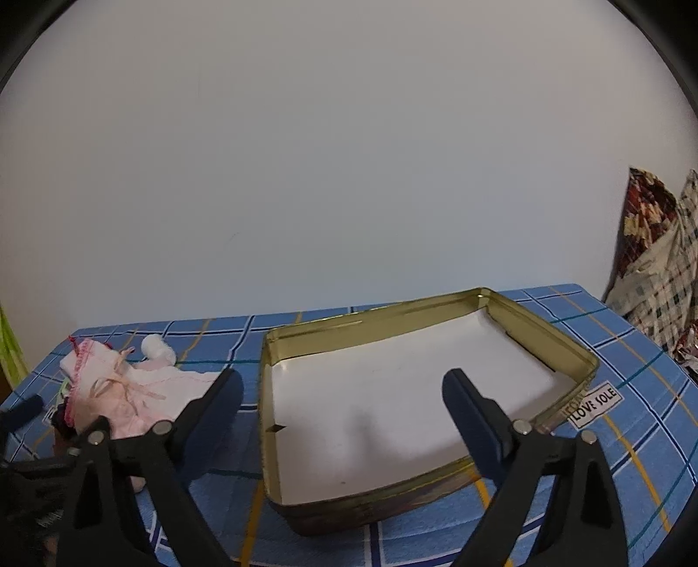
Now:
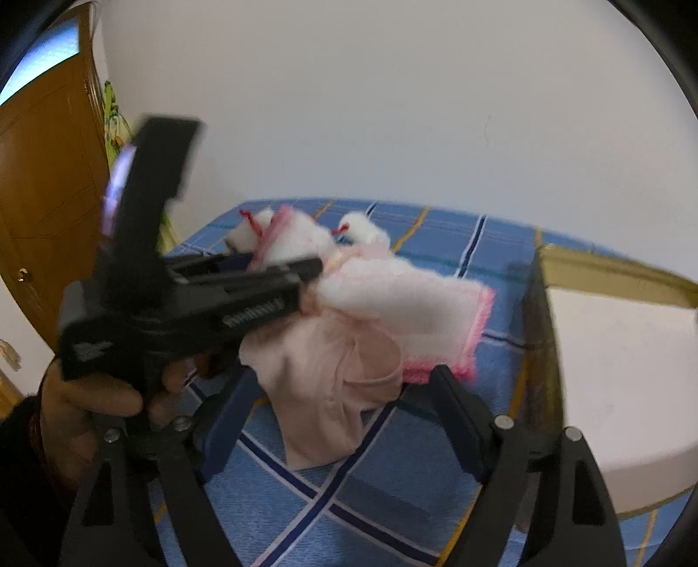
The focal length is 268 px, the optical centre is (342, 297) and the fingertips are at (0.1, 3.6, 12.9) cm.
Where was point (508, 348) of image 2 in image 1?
[256, 412]
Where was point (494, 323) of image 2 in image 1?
[249, 398]
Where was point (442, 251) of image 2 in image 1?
[216, 354]
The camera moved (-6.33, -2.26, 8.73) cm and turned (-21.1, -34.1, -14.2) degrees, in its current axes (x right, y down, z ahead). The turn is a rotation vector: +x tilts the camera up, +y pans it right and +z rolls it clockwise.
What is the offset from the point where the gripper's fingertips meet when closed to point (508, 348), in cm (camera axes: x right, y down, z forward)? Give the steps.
In image 1: (256, 412)
Lens distortion: too large to triangulate
Depth by eye ≈ 16.3 cm
Right of the camera ≈ 12.0 cm
Down from the camera ≈ 3.7 cm
From the fingertips = (right, down, depth) − fingertips = (12.0, 3.7, 16.3) − (0.1, 3.6, 12.9) = (11.9, 0.1, 3.4) cm
Would the fingertips close on that exact spot? no
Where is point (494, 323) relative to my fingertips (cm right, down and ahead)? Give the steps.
In image 1: (249, 398)
Lens distortion: too large to triangulate
Depth by eye ≈ 18.3 cm
Right of the camera ≈ 11.9 cm
Down from the camera ≈ 2.1 cm
From the fingertips = (right, down, depth) − fingertips = (11.9, 2.1, 18.3) − (0.1, 3.6, 12.9) = (11.8, -1.5, 5.4) cm
Would the fingertips close on that exact spot? no
